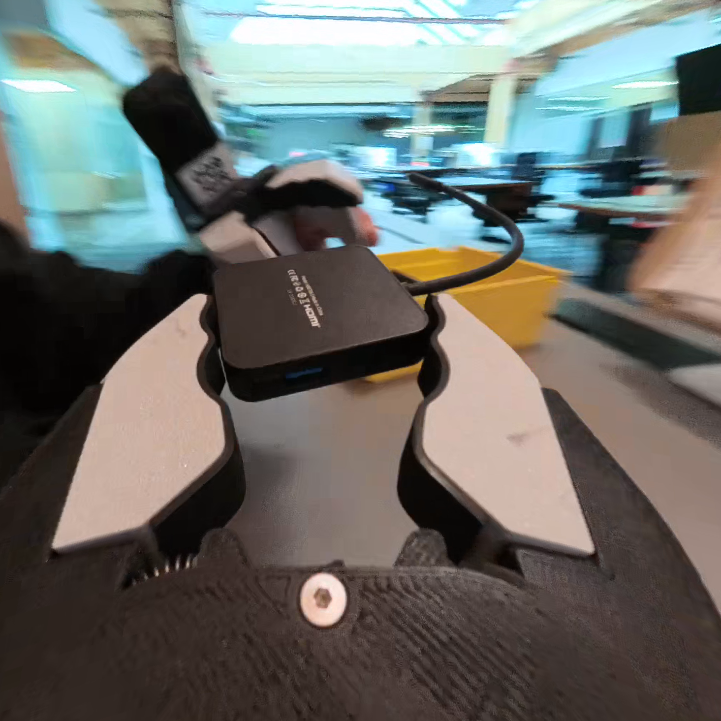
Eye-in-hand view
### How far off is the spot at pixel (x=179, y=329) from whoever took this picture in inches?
4.0 in.

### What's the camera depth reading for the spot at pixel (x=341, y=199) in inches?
7.1 in.

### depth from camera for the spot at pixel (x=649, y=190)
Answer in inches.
117.6 in.

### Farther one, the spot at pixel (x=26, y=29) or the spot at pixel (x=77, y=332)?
The spot at pixel (x=26, y=29).

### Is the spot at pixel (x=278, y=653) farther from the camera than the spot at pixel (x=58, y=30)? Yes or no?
No.

